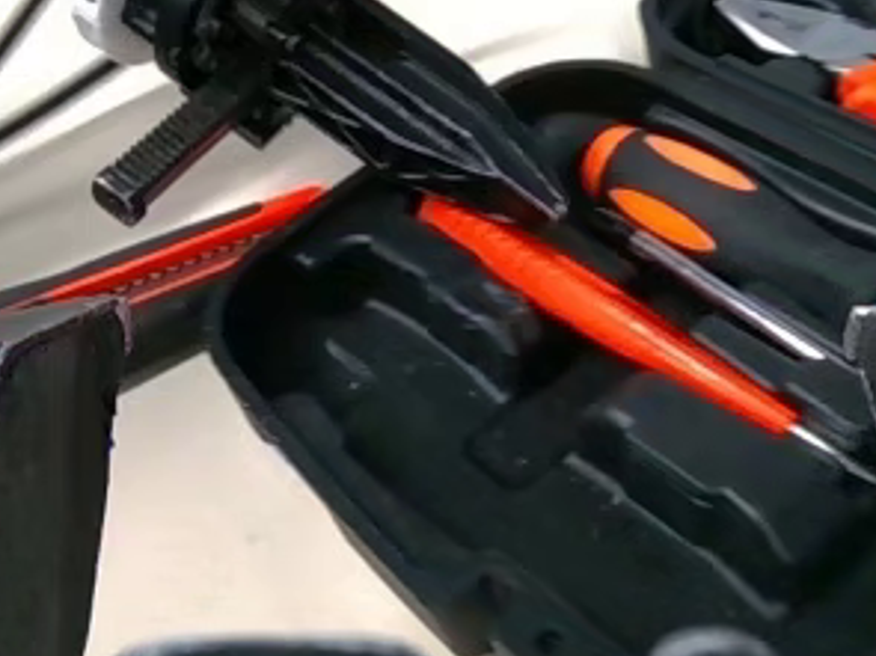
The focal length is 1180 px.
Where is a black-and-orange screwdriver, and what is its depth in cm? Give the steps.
Location: (556, 280)
Edges: (422, 201), (873, 482)
Span in the image = √((873 - 422)² + (482 - 201)²) = 531 px
Physical span ≈ 11.8 cm
Depth = focal length × physical span / span in the image = 1180 × 11.8 / 531 = 26.2 cm
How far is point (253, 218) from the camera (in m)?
0.299
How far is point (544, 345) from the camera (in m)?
0.256
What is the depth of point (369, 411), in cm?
25.0
